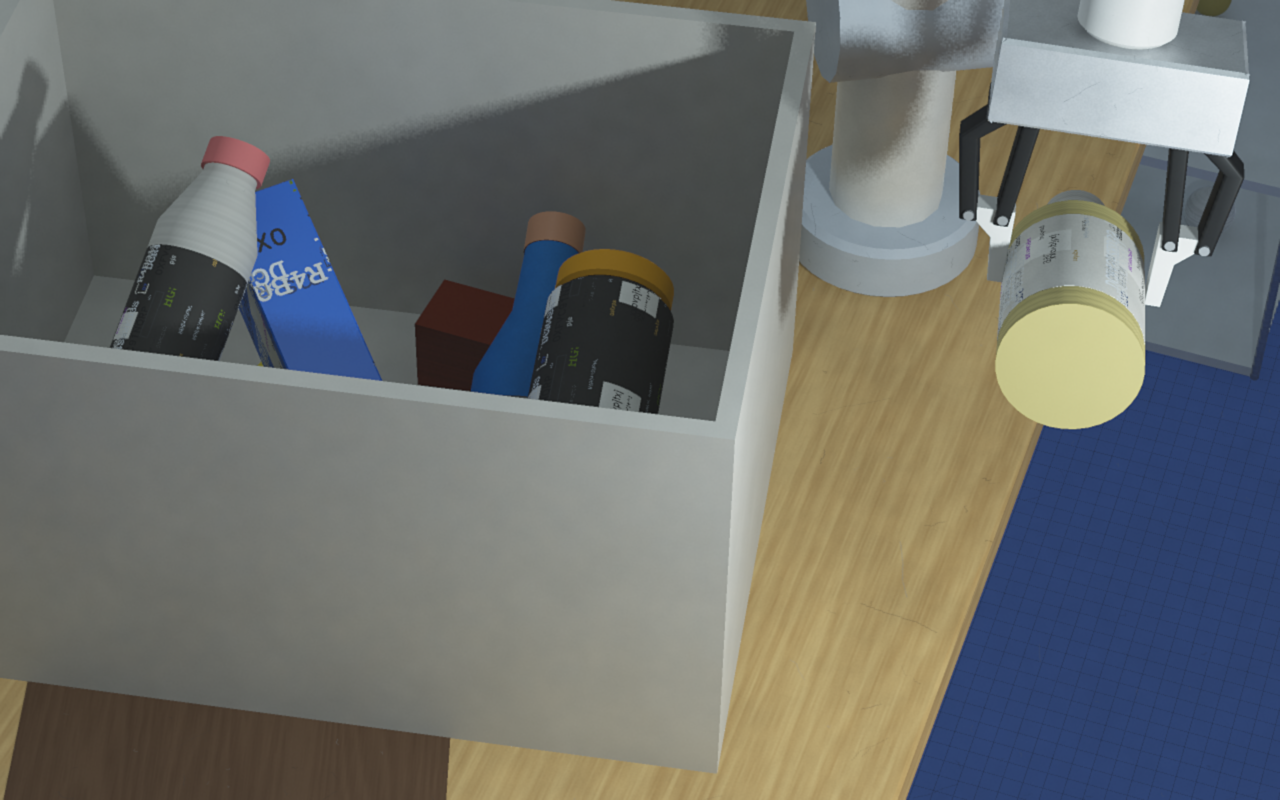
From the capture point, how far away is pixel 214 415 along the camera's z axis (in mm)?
1270

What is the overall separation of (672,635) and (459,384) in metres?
0.28

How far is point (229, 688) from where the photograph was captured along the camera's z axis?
1.40 meters

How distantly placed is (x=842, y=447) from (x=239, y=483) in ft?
1.23

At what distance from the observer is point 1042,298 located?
1243 millimetres

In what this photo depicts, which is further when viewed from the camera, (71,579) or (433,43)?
(433,43)

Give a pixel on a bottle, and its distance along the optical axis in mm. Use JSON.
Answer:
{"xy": [1072, 314], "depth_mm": 1236}

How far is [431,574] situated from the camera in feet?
4.32

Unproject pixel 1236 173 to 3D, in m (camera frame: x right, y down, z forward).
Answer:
(0.255, -0.097, 1.252)

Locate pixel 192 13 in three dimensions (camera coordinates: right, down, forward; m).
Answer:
(-0.228, -0.197, 1.491)

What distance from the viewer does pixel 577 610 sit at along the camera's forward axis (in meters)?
1.32

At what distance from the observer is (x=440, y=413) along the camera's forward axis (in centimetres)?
124.7

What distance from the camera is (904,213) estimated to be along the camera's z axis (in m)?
1.61

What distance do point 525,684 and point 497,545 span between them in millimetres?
92

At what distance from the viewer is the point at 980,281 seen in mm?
1641

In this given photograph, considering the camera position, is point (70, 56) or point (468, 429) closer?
point (468, 429)

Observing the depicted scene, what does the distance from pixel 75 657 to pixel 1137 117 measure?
563 mm

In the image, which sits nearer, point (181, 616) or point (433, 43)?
point (181, 616)
